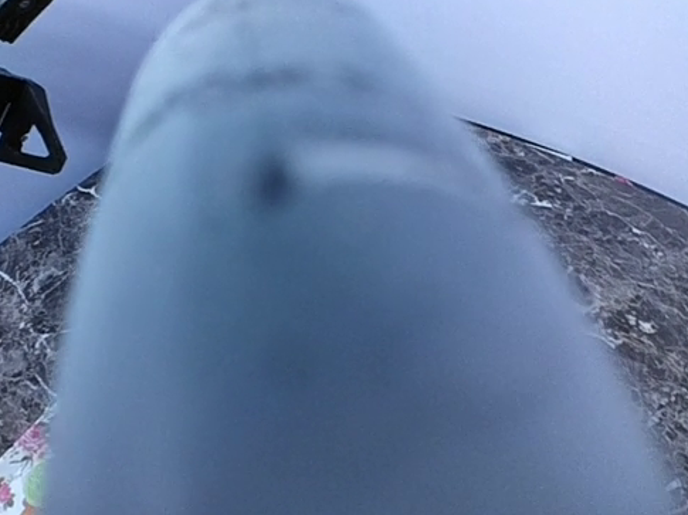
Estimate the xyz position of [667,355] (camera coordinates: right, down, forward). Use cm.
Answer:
(24.8, 7.0, 31.0)

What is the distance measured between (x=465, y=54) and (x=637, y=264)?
1.014 ft

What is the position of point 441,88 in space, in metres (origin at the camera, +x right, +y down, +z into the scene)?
(0.127, -0.214, 0.587)

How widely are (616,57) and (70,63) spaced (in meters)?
0.666

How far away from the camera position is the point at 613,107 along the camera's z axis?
0.444m

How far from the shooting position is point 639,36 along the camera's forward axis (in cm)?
37.7

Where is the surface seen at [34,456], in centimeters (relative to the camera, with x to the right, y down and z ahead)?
(-24.6, 15.9, 31.2)

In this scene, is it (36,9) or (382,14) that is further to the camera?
(382,14)

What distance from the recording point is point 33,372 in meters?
0.373

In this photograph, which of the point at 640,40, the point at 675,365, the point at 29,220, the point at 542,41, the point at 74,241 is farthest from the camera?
the point at 29,220

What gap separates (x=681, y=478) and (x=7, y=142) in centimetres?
52.8

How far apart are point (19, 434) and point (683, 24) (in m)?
0.689

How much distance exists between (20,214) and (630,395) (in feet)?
2.396

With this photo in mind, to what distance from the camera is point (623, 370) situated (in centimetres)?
31.0

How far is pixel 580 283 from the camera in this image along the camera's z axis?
1.216 feet

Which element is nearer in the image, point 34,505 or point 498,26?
point 34,505

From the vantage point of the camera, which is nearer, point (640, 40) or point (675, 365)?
point (675, 365)

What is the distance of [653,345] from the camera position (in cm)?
31.9

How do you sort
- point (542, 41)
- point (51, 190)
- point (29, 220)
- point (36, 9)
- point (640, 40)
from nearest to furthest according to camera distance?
1. point (36, 9)
2. point (640, 40)
3. point (542, 41)
4. point (29, 220)
5. point (51, 190)

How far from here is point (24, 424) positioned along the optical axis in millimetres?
334

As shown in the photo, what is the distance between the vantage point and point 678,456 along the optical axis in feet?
0.841

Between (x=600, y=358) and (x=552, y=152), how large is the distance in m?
0.267

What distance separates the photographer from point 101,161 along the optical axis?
65.5 centimetres
